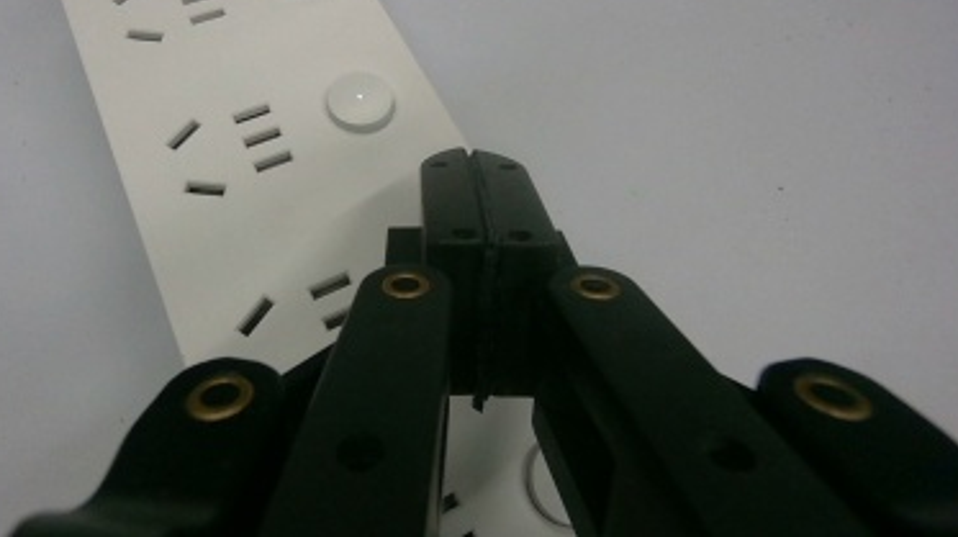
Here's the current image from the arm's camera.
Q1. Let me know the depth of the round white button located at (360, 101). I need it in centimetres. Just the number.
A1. 12.0

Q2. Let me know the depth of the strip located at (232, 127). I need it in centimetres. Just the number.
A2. 11.6

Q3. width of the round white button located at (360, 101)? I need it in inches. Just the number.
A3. 0.6

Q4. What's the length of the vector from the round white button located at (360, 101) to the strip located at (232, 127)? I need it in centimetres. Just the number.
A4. 2.7

